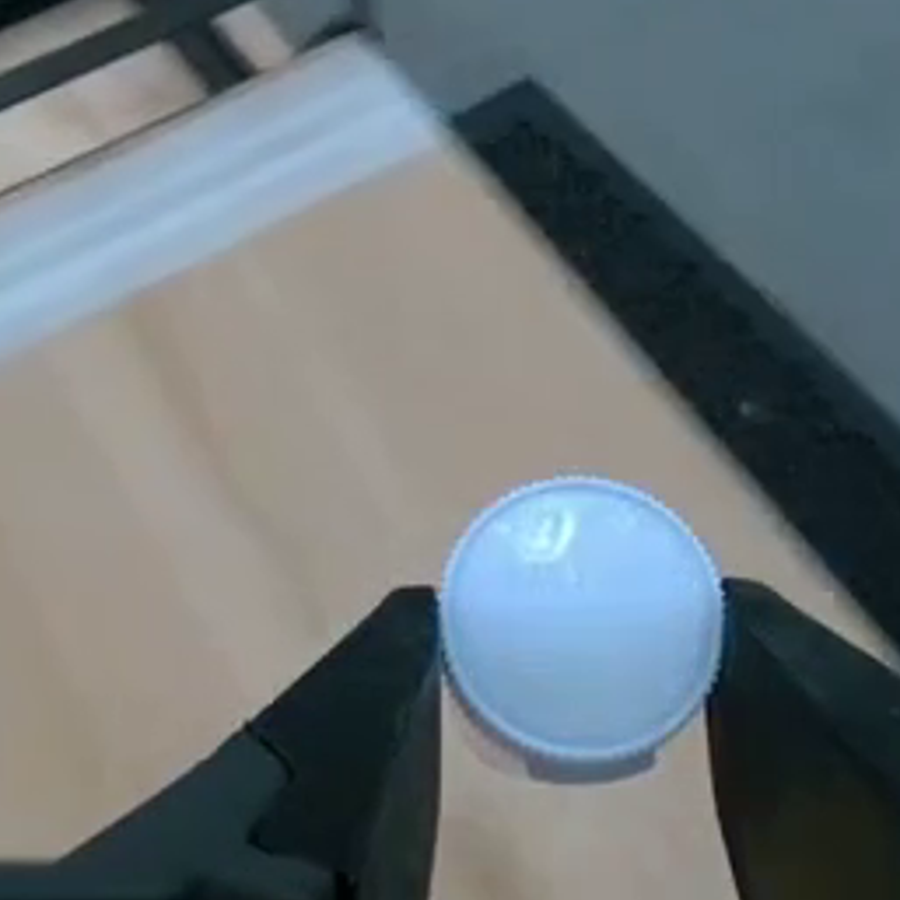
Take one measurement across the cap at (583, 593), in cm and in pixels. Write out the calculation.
Physical size ≈ 2.8 cm
Edge pixels: (583, 474), (583, 782)
Size in the image = 782 - 474 = 308 px
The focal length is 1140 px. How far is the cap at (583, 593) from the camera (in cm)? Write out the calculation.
Distance from the camera = focal length × physical size / size in the image = 1140 × 2.8 / 308 = 10.4 cm
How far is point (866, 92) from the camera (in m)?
1.65
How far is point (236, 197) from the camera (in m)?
0.30
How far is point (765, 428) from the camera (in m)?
0.77
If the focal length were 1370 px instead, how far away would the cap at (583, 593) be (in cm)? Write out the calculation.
Distance from the camera = focal length × physical size / size in the image = 1370 × 2.8 / 308 = 12.5 cm
